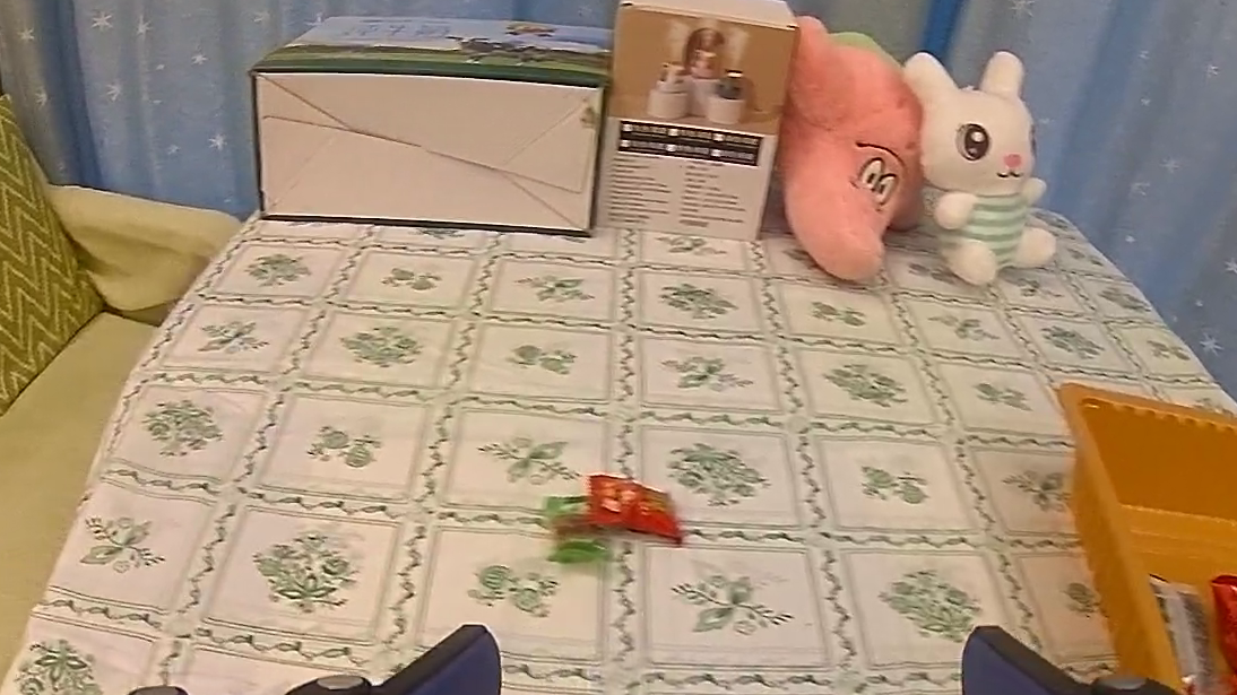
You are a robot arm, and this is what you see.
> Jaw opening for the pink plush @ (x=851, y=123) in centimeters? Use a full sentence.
To grasp the pink plush @ (x=851, y=123), the gripper must open about 11.6cm.
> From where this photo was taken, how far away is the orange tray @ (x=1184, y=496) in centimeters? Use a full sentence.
Measured from the camera, the orange tray @ (x=1184, y=496) is 49.5cm away.
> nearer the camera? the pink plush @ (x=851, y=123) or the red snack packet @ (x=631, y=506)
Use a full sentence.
Looking at the pink plush @ (x=851, y=123) and the red snack packet @ (x=631, y=506), what sits nearer the lens is the red snack packet.
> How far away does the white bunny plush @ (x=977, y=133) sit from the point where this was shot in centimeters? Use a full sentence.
The photo places the white bunny plush @ (x=977, y=133) at a depth of 62.8cm.
